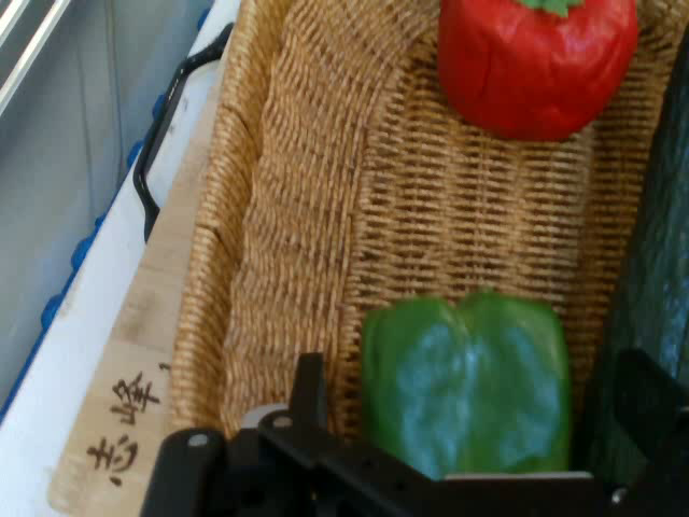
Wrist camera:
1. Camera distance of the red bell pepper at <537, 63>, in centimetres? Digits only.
23.6
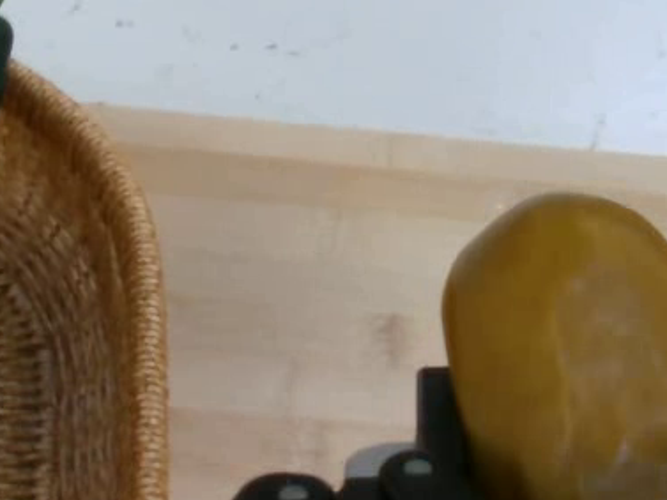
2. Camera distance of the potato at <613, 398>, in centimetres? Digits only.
14.7
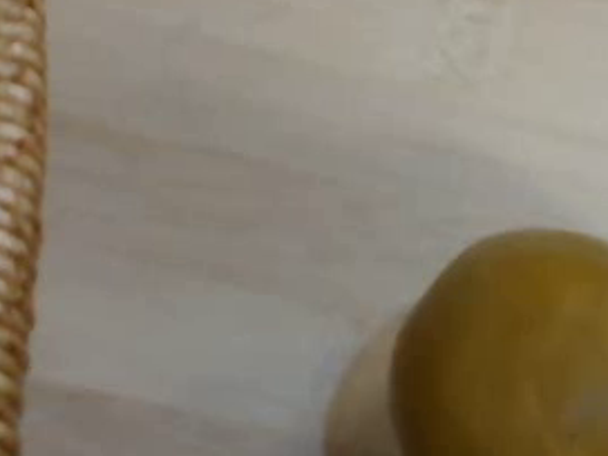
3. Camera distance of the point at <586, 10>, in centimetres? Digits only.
26.6
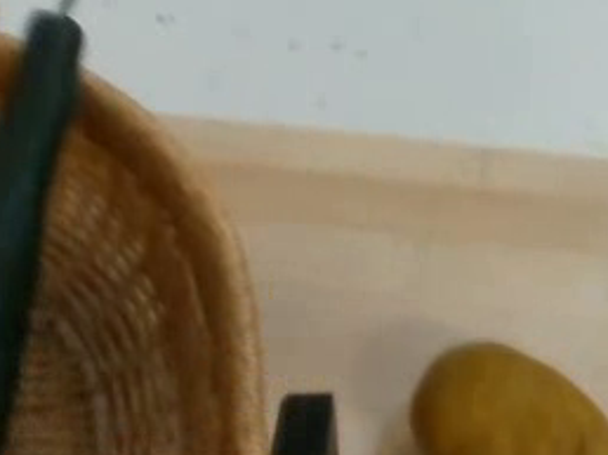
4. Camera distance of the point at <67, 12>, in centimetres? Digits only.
59.4
